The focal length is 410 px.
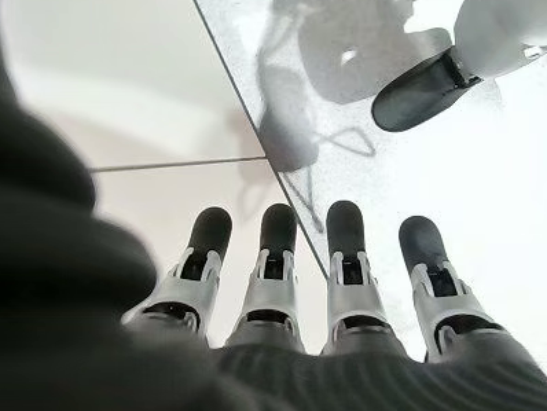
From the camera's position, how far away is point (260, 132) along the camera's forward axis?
1.912 feet

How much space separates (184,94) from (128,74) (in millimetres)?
73

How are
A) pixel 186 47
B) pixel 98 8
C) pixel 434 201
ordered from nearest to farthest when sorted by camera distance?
pixel 98 8 → pixel 186 47 → pixel 434 201

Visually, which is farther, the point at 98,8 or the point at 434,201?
the point at 434,201

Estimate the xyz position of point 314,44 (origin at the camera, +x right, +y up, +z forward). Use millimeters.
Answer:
(54, 214, 552)

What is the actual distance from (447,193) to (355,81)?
7.47 inches

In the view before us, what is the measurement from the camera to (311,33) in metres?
0.55

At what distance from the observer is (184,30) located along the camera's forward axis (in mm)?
427

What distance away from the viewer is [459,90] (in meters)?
0.48

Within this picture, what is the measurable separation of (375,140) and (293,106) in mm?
122

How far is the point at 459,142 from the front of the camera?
0.52 m

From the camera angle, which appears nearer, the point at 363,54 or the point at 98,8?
the point at 98,8

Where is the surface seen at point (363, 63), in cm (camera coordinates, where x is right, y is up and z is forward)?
(11.7, 18.4, 54.0)

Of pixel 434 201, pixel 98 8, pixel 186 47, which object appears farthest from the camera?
pixel 434 201

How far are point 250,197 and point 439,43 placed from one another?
1.045 feet

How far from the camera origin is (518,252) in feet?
1.71

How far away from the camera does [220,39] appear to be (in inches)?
22.90

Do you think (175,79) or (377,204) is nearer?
(175,79)

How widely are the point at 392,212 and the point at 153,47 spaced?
0.36m

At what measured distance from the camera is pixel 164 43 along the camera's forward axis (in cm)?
37.4

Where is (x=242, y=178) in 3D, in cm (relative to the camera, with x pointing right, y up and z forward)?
(-3.1, 2.7, 40.4)

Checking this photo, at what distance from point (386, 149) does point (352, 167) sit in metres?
0.05

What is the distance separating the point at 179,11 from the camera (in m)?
0.44
